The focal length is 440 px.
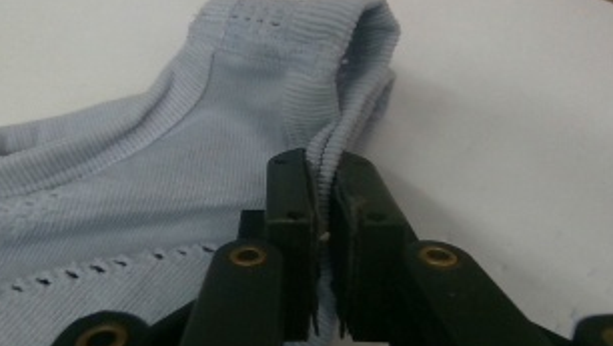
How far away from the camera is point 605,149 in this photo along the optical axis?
131 mm

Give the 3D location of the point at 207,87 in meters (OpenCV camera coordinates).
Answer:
(-0.026, -0.023, 0.112)

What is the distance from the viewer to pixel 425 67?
14.2cm

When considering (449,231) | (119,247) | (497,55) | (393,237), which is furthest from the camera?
(497,55)

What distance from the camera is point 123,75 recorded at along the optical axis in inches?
5.60

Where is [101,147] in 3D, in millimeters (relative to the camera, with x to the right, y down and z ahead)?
(-52, -7, 105)

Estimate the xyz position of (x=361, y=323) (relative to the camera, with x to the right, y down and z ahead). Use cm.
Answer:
(1.0, 2.7, 8.0)

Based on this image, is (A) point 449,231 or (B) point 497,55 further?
(B) point 497,55

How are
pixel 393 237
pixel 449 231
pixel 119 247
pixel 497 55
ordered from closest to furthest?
pixel 393 237 → pixel 119 247 → pixel 449 231 → pixel 497 55

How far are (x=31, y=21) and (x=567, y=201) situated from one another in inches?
7.41

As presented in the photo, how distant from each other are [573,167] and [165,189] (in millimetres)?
113

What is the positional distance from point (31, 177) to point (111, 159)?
19 mm

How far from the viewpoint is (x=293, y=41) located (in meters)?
0.10

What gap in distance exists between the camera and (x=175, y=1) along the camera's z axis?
0.15 meters

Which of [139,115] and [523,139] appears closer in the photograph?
[139,115]

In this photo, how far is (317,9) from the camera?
94 millimetres

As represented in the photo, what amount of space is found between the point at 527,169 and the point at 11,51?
0.18 meters

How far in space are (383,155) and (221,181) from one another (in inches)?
2.03

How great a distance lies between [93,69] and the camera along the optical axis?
144 millimetres

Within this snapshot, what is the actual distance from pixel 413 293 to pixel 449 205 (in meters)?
0.06

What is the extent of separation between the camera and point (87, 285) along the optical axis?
0.301 ft

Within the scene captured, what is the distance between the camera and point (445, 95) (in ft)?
0.45

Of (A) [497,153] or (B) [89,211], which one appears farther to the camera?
(A) [497,153]
